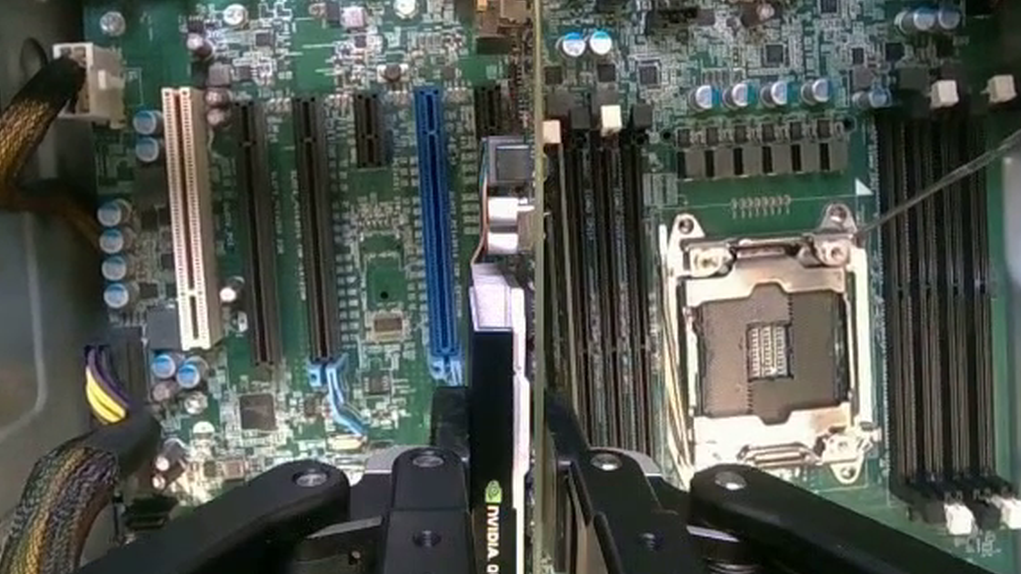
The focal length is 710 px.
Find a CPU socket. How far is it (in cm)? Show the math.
Location: (766, 312)
Opposite edges: (665, 355), (870, 341)
Size in pixels = sqrt((870 - 665)^2 + (355 - 341)^2) = 205 px
Physical size: about 7.6 cm
Depth = focal length * physical size / size in pixels = 710 * 7.6 / 205 = 26.3 cm
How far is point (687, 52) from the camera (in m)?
0.25
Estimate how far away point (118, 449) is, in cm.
17.8
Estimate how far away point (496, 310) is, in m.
0.14
